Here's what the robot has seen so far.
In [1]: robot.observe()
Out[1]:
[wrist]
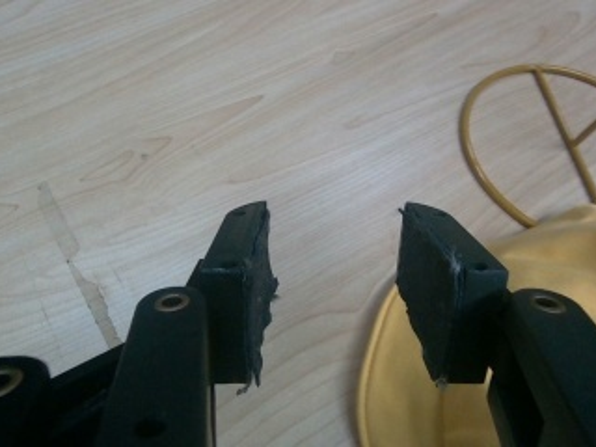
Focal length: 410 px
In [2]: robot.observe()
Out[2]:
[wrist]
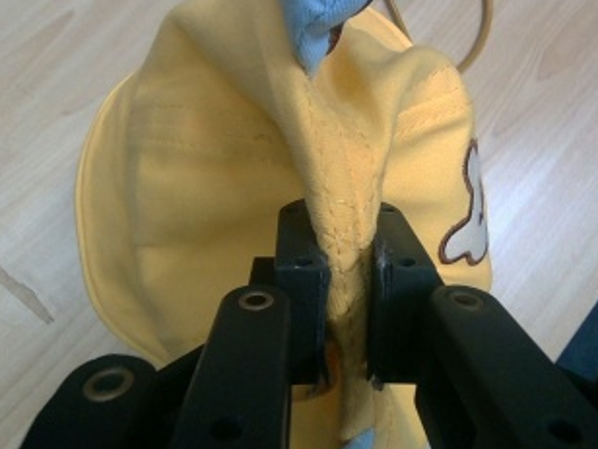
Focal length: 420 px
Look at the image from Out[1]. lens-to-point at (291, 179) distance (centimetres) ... 26.0
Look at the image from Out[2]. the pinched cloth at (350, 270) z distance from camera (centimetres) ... 8.9
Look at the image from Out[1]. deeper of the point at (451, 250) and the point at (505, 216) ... point at (505, 216)
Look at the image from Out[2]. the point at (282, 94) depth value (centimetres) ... 9.2
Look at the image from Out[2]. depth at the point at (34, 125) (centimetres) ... 27.4
